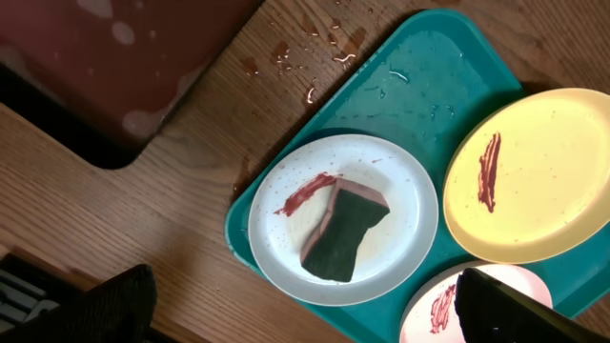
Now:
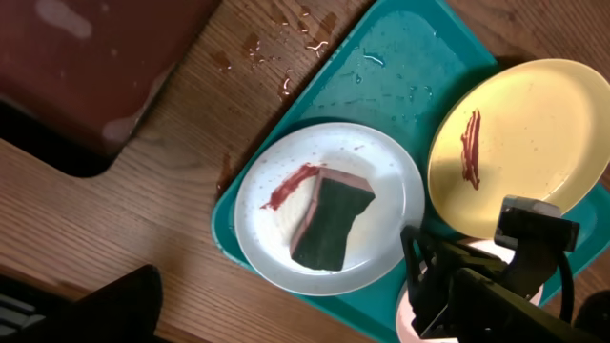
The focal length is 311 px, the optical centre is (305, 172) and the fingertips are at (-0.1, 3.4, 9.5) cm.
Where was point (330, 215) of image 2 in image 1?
[343, 225]
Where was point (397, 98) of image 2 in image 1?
[419, 115]
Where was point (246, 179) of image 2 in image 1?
[263, 183]
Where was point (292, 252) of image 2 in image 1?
[302, 259]
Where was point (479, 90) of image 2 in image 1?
[502, 114]
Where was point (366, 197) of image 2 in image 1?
[380, 211]
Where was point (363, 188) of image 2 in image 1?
[378, 201]
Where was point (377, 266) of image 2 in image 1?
[385, 280]
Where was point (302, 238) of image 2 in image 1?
[314, 247]
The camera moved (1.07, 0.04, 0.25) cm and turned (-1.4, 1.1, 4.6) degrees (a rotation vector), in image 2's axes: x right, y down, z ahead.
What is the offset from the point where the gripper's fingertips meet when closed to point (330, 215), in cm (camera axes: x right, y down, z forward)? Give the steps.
In image 1: (343, 225)
Lens distortion: small
Corrected for the turn = (343, 225) rotated by (1.4, -1.1, -4.6) degrees = (341, 214)
Parallax in x = 341 − 330 = 11 px
Pixels from centre = 341 − 305 = 36 px
Depth = (focal length × move right − pixels from centre × move ahead) / parallax = (311 × 1.07 − 36 × 0.25) / 11 = (332.77 − 9) / 11 = 323.77 / 11 = 29.4 cm
Right of the camera = (x − centre x) × depth / focal length = (330 − 305) × 29.4 / 311 = 2.4 cm
Down from the camera = (y − centre y) × depth / focal length = (215 − 172) × 29.4 / 311 = 4.1 cm
Offset = (right, down, depth) − fingertips = (2.4, 4.1, 29.4) − (-0.1, 3.4, 9.5) = (2.5, 0.7, 19.9) cm
Between the fingers? no
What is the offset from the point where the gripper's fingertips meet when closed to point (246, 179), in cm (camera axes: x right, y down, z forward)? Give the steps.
In image 1: (263, 183)
Lens distortion: small
Corrected for the turn = (263, 183) rotated by (1.4, -1.1, -4.6) degrees = (258, 179)
Parallax in x = 258 − 246 = 12 px
Pixels from centre = 258 − 305 = -47 px
Depth = (focal length × move right − pixels from centre × move ahead) / parallax = (311 × 1.07 − (-47) × 0.25) / 12 = (332.77 − (-11.75)) / 12 = 344.52 / 12 = 28.7 cm
Right of the camera = (x − centre x) × depth / focal length = (246 − 305) × 28.7 / 311 = -5.4 cm
Down from the camera = (y − centre y) × depth / focal length = (179 − 172) × 28.7 / 311 = 0.6 cm
Offset = (right, down, depth) − fingertips = (-5.4, 0.6, 28.7) − (-0.1, 3.4, 9.5) = (-5.3, -2.8, 19.2) cm
Between the fingers? no
